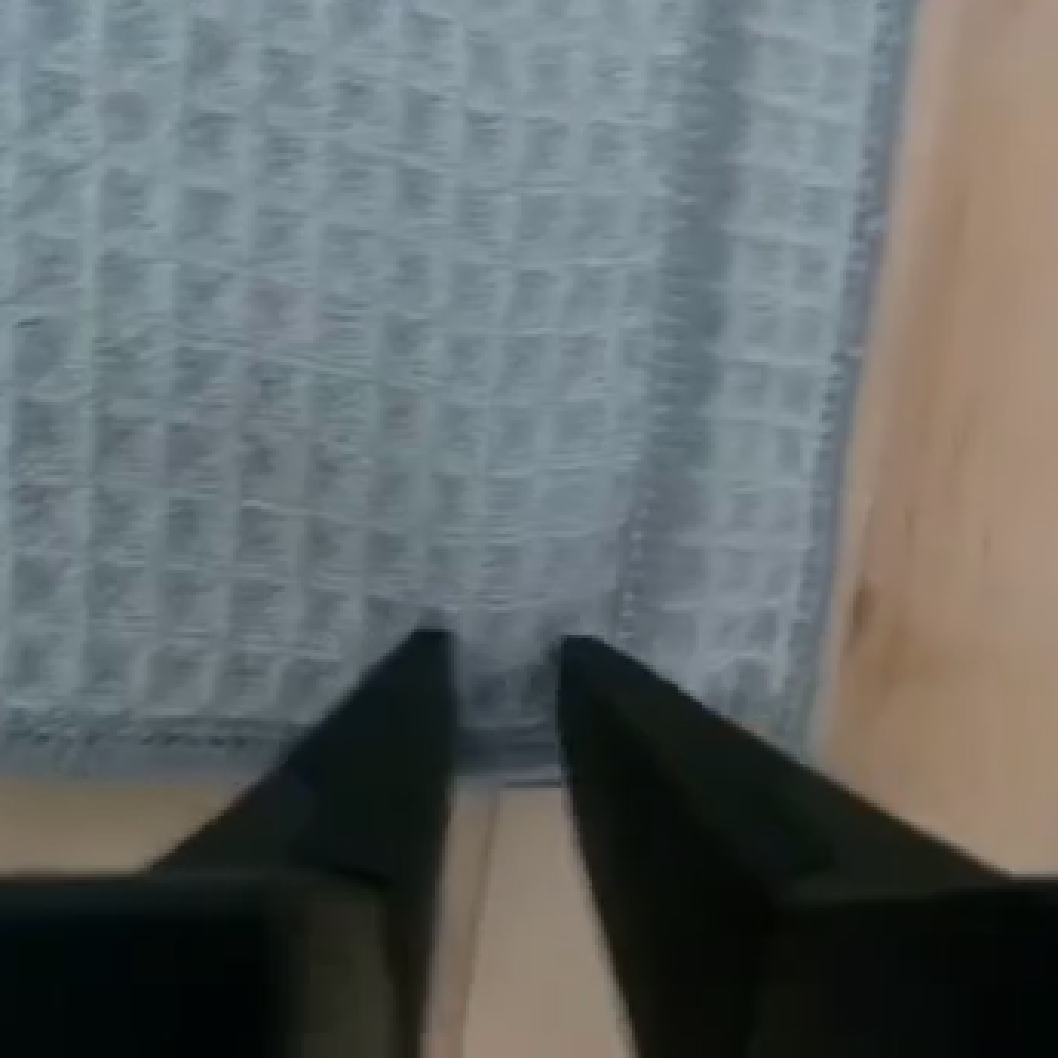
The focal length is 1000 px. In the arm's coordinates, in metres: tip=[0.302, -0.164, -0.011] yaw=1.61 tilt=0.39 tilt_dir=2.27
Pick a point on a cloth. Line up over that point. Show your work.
Cloth: pixel (133, 320)
Going straight down, the gripper lands at: (507, 689)
Gap right in the picture ~ -0.039 m
Gap up in the picture ~ 0.039 m
Picture right, in the arm's axes = (cos(yaw), sin(yaw)) = (cos(1.61), sin(1.61)) = (-0.039, 0.999)
Picture up, in the arm's axes = (-sin(yaw), cos(yaw)) = (-0.999, -0.039)
Move = gap right * picture right + gap up * picture up = -0.039 * (-0.039, 0.999) + 0.039 * (-0.999, -0.039) = (-0.037, -0.040) m
Goal = tip + move = (0.302, -0.164) + (-0.037, -0.040) = (0.265, -0.204) m
Length of the move = sqrt((-0.037)**2 + (-0.040)**2) = 0.054 m
Lined up already (within 0.02 m)? 0.054 >= 0.02, so no
